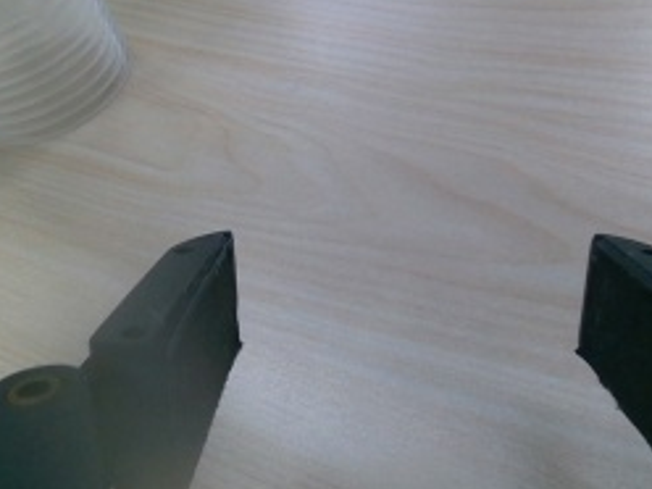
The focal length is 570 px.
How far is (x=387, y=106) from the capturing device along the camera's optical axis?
0.642ft

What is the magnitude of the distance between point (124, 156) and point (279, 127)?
0.181ft

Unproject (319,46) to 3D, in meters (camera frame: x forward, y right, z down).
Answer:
(0.221, -0.002, -0.077)

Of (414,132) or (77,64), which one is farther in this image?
(77,64)

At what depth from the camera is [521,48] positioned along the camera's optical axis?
202 mm

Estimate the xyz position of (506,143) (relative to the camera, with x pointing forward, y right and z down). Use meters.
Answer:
(0.178, 0.057, -0.032)

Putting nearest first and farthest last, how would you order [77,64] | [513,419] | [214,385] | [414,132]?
[214,385] < [513,419] < [414,132] < [77,64]

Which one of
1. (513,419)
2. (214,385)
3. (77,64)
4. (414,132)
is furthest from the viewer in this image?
(77,64)

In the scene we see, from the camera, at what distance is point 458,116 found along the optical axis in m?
0.187

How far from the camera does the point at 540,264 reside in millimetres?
151

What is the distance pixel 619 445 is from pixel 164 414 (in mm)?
100

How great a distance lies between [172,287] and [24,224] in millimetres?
132

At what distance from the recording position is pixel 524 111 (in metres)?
0.184

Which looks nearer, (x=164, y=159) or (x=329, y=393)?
(x=329, y=393)

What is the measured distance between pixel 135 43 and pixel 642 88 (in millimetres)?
197

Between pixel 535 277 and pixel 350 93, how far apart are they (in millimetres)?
95

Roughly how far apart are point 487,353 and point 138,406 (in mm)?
92

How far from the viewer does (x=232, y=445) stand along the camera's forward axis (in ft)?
0.452

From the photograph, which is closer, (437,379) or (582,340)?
(582,340)

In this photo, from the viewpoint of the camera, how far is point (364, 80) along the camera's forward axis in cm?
20.5

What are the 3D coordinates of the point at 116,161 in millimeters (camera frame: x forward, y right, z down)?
(202, -72, -29)

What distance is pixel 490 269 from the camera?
15.3 cm

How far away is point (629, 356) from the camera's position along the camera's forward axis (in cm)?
8.2
